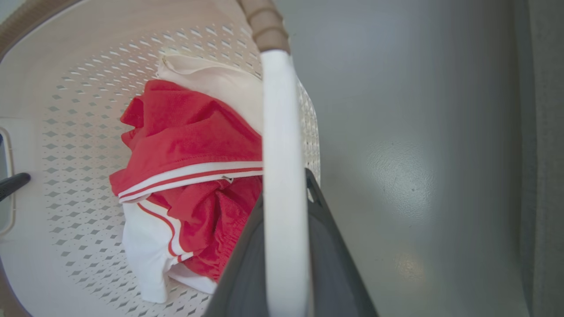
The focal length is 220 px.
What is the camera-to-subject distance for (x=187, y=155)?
6.21 inches

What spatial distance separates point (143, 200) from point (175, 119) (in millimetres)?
72

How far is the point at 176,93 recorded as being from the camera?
0.591 ft

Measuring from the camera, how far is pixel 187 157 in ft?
0.516

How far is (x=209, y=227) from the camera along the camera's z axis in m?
0.162

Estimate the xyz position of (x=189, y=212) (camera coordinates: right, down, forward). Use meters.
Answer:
(-0.068, 0.041, 0.158)

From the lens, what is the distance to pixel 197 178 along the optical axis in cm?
15.5

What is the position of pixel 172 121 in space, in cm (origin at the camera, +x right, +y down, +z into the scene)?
(-9.1, -3.0, 17.8)

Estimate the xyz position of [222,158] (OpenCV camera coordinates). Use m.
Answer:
(-0.045, 0.001, 0.162)

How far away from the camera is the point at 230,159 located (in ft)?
0.537

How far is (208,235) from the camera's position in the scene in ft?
0.535

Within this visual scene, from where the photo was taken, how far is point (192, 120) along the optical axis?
179 mm

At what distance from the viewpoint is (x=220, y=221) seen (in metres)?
0.165
